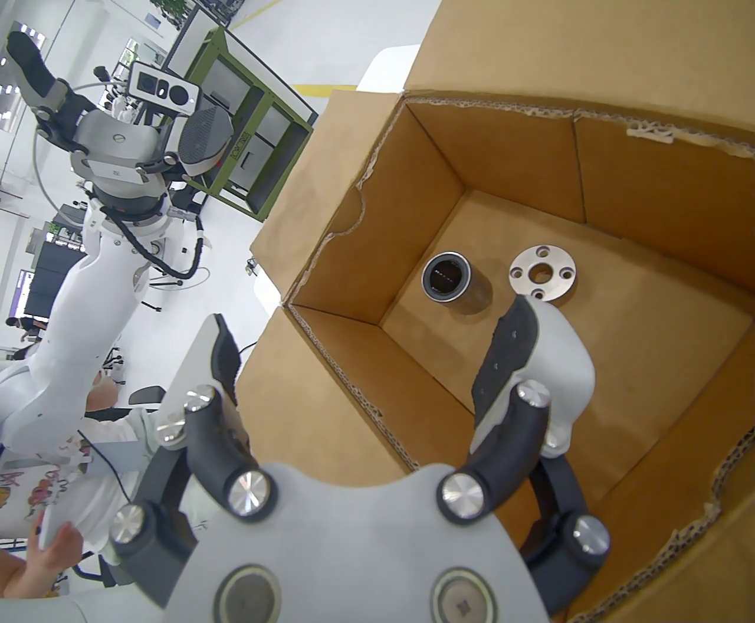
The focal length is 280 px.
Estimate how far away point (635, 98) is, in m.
0.126
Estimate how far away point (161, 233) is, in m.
0.311
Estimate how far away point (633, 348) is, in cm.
22.3
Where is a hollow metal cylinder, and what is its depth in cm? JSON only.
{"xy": [452, 282], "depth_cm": 29.2}
